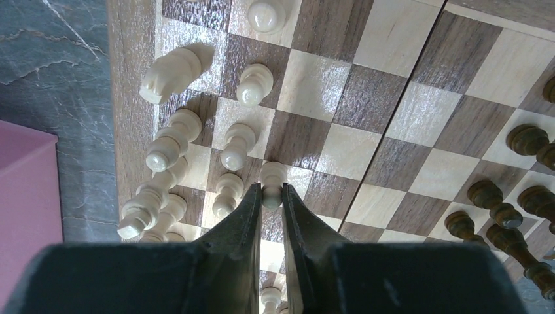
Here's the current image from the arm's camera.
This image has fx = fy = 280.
<question>Looking at the gripper, is the checkered wooden board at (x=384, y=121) off to its left or its right?</question>
<answer>right</answer>
<question>What's the remaining forward stroke to the checkered wooden board? Give it in inches.</question>
<answer>1.0 inches</answer>
